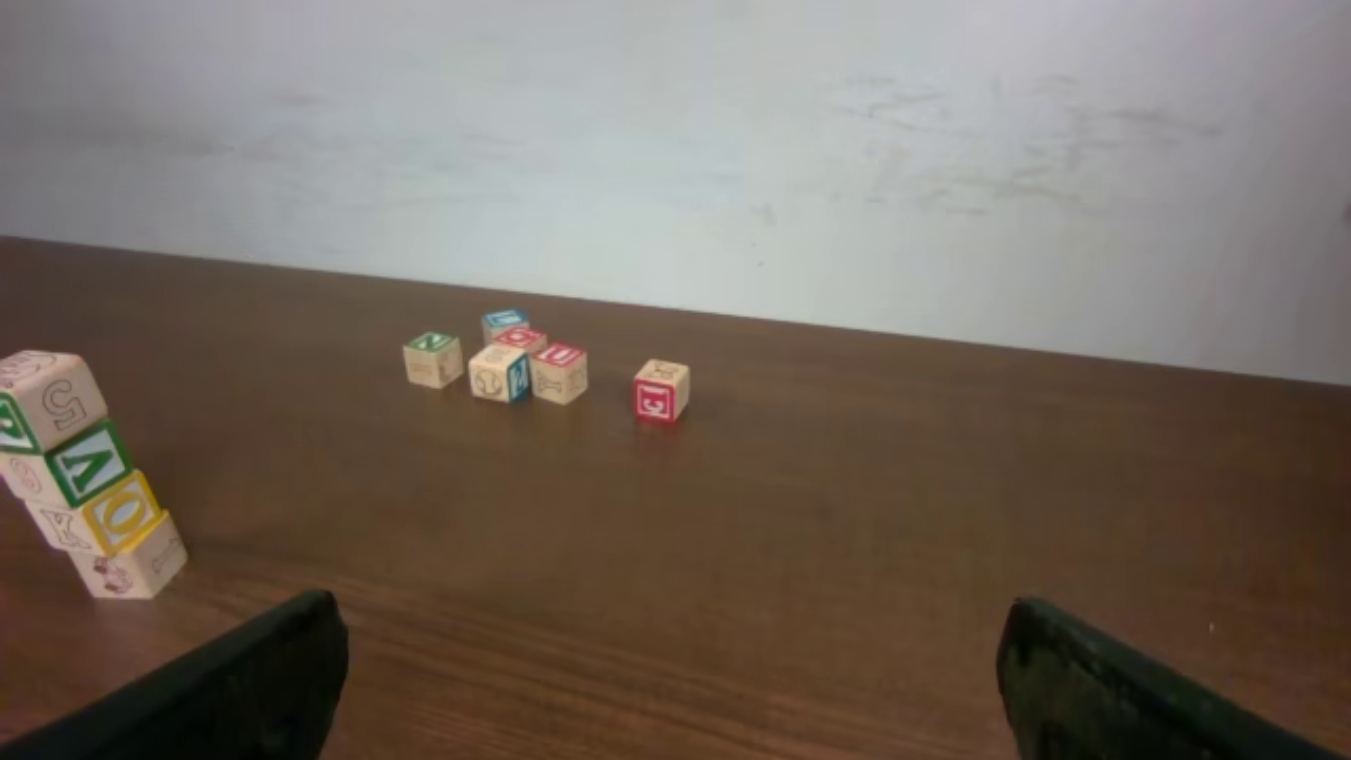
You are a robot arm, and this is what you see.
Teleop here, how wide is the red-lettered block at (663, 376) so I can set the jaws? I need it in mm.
38 millimetres

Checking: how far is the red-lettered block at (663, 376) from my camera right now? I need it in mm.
472 millimetres

